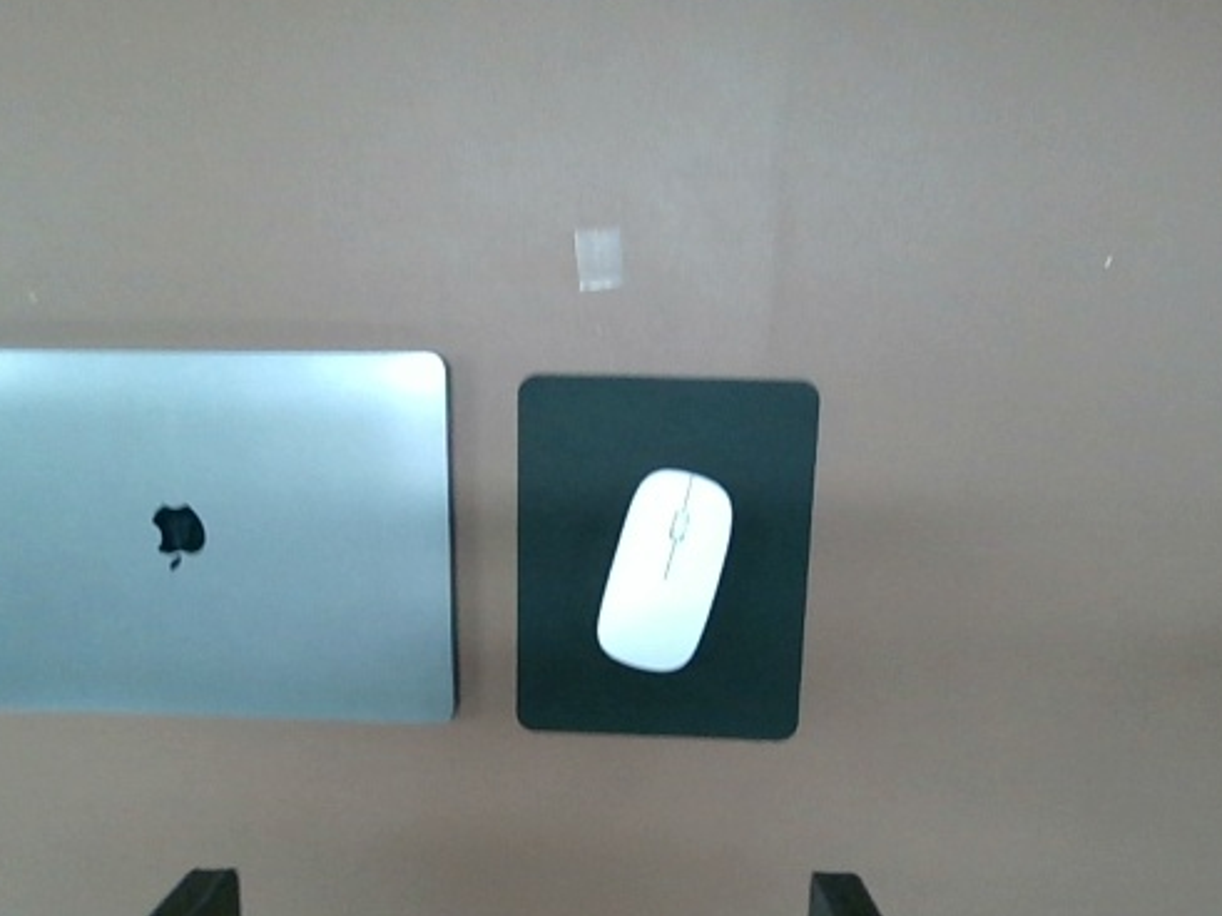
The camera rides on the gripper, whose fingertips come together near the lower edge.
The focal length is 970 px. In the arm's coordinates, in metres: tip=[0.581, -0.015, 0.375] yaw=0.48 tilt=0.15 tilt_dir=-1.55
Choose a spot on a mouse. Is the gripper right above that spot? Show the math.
Mouse: at (665, 571)
Spot straight below the gripper: (614, 491)
Gap right in the image ≈ 0.028 m
Gap up in the image ≈ -0.042 m
Image right, in the arm's axes = (cos(yaw), sin(yaw)) = (cos(0.48), sin(0.48)) = (0.887, 0.462)
Image up, in the arm's axes = (-sin(yaw), cos(yaw)) = (-0.462, 0.887)
Move = gap right * image right + gap up * image up = 0.028 * (0.887, 0.462) + (-0.042) * (-0.462, 0.887) = (0.044, -0.024) m
New position = tip + move = (0.581, -0.015) + (0.044, -0.024) = (0.625, -0.039) m
Distance to move = sqrt(0.044^2 + (-0.024)^2) = 0.050 m
Lined up (within 0.02 m)? 0.050 >= 0.02, so no
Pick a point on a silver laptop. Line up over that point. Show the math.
Silver laptop: at (172, 531)
Spot straight below the gripper: (614, 491)
Gap right in the image ≈ -0.251 m
Gap up in the image ≈ -0.019 m
Image right, in the arm's axes = (cos(yaw), sin(yaw)) = (cos(0.48), sin(0.48)) = (0.887, 0.462)
Image up, in the arm's axes = (-sin(yaw), cos(yaw)) = (-0.462, 0.887)
Move = gap right * image right + gap up * image up = -0.251 * (0.887, 0.462) + (-0.019) * (-0.462, 0.887) = (-0.214, -0.133) m
New position = tip + move = (0.581, -0.015) + (-0.214, -0.133) = (0.367, -0.148) m
Distance to move = sqrt((-0.214)^2 + (-0.133)^2) = 0.252 m
Lined up to begin with (within 0.02 m)? 0.252 >= 0.02, so no
